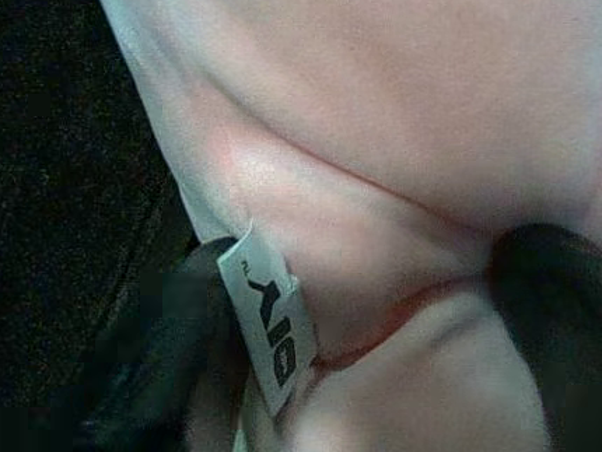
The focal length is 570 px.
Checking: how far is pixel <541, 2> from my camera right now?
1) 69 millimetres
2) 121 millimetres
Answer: 1)
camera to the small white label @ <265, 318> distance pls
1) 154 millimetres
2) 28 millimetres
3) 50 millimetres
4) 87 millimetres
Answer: 4)
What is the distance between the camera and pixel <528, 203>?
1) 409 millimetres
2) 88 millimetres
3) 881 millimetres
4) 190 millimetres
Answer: 2)
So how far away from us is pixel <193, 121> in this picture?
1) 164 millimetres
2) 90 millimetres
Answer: 2)
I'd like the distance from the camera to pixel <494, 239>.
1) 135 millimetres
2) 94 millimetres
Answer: 2)
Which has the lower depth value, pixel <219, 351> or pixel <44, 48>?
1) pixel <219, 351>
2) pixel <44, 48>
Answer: 1)
